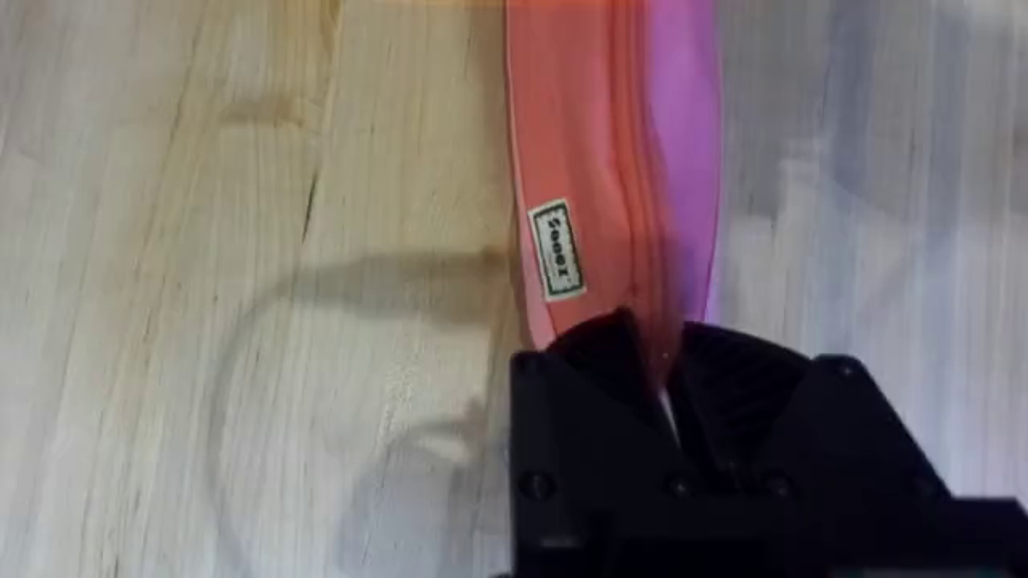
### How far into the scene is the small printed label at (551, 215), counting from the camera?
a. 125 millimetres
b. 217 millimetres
b. 217 millimetres

